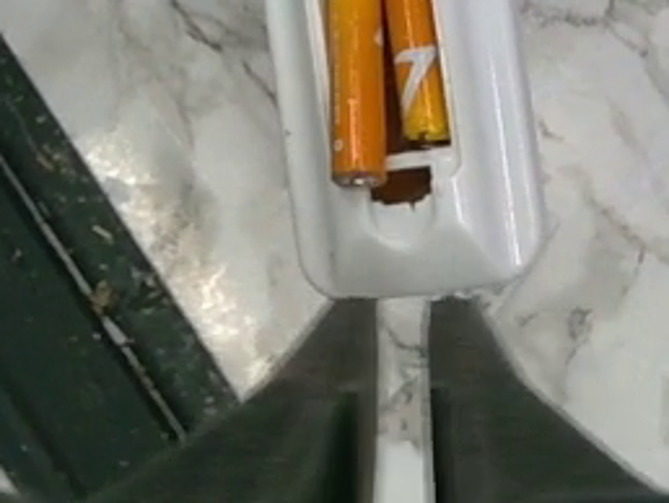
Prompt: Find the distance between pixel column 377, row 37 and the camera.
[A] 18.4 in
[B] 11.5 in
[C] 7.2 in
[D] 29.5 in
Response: C

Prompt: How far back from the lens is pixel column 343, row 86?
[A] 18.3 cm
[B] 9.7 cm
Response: A

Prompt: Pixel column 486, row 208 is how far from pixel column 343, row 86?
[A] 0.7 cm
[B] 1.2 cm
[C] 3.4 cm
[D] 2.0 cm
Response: C

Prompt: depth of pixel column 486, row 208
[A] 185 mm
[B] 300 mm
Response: A

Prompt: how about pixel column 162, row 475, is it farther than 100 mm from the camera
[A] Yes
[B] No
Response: B

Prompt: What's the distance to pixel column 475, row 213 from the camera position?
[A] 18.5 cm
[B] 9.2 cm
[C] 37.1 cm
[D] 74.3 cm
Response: A

